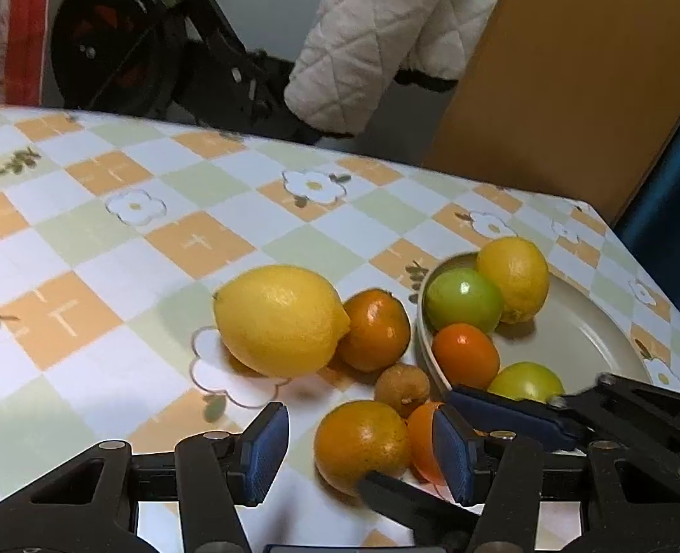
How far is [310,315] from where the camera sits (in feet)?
0.720

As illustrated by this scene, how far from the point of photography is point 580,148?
0.604 m

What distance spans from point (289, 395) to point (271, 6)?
1226 millimetres

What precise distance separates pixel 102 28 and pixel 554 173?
3.570 feet

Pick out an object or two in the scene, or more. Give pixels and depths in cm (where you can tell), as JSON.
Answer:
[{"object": "yellow-green fruit", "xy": [526, 382], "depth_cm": 23.1}, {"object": "checked bench", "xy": [51, 267], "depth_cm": 24.8}, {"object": "brighter orange", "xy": [426, 449]}, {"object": "cream plate", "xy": [591, 339], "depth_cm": 34.0}, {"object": "green fruit", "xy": [464, 300], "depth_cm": 27.9}, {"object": "orange fruit", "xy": [466, 355], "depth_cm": 25.3}]

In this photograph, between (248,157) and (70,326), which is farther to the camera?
(248,157)

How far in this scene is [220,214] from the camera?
336 millimetres

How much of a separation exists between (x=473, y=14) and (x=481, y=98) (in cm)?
21.6

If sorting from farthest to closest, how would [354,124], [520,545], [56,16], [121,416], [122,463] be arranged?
[56,16] > [354,124] > [121,416] > [122,463] > [520,545]

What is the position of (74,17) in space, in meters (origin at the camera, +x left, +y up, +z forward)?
(0.705, 0.692, 0.980)

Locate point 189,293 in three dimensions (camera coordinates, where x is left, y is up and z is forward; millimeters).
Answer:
(88, -10, 270)

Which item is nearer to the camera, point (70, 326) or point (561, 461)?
point (561, 461)

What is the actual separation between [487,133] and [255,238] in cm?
44.9

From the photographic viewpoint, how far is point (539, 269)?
30.6 cm

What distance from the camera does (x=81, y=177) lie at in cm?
31.9

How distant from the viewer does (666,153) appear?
1.832 feet

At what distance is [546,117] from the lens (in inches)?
23.50

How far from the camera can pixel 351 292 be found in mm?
315
